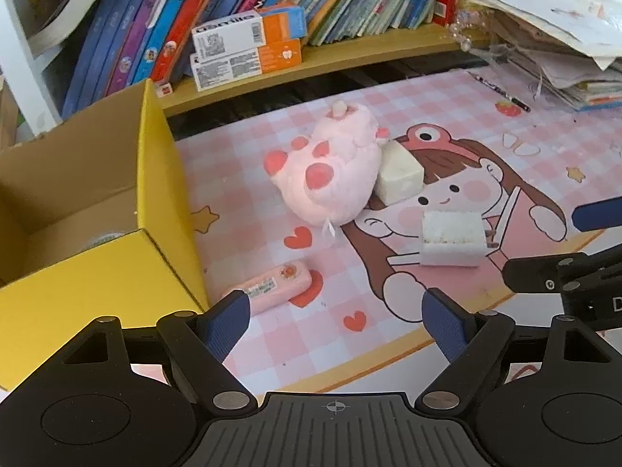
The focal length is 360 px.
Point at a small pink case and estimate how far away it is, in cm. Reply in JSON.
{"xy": [273, 288], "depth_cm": 24.9}
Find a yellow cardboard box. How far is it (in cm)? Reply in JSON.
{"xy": [74, 227], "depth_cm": 32.9}
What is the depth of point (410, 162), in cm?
31.8
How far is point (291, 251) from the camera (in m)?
0.295
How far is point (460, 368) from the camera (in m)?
0.069
